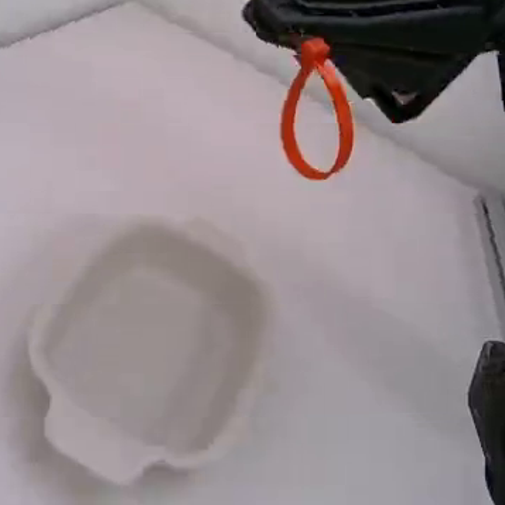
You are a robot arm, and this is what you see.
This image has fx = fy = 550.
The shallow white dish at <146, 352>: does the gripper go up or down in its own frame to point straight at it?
To aim directly at the shallow white dish at <146, 352>, the end effector must shift, in its own frame, down.
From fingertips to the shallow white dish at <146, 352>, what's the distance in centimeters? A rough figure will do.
The shallow white dish at <146, 352> is 32 cm away.
